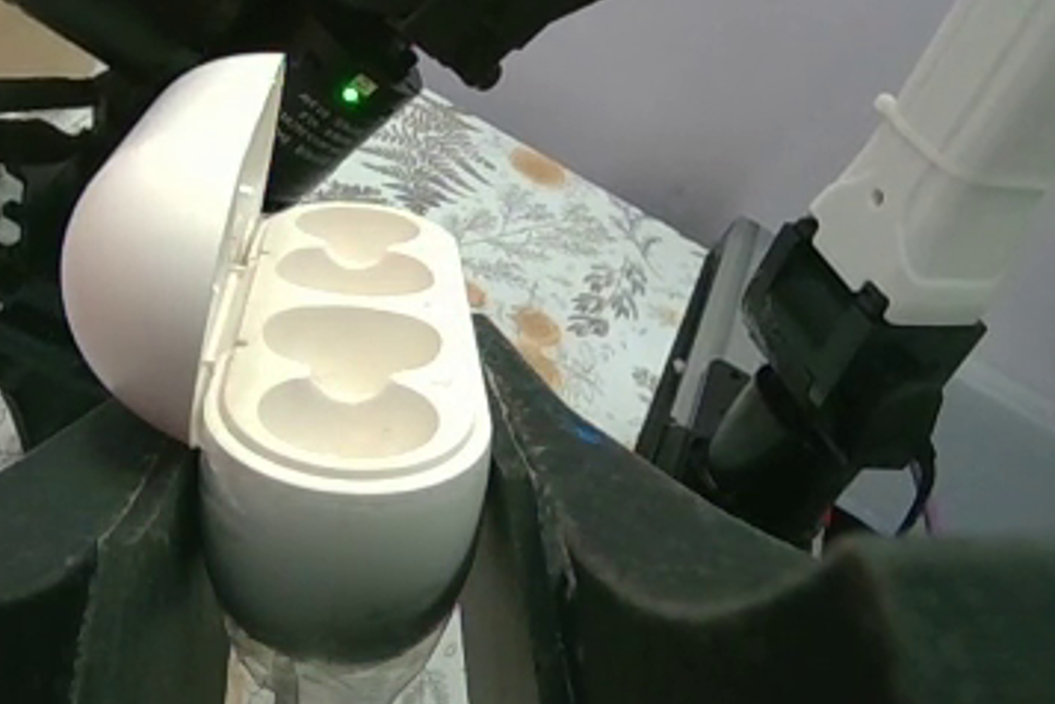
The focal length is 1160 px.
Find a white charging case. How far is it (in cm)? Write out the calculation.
Position in the image: (294, 344)
Endpoints: (157, 101), (445, 614)
Size in the image = sqrt((445 - 157)^2 + (614 - 101)^2) = 588 px
Actual size ≈ 5.4 cm
Depth = focal length * actual size / size in the image = 1160 * 5.4 / 588 = 10.7 cm
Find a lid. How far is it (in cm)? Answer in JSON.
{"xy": [161, 229], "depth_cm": 9.7}
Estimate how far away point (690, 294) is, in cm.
70.7
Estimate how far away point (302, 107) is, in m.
0.309
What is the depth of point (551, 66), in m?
0.815
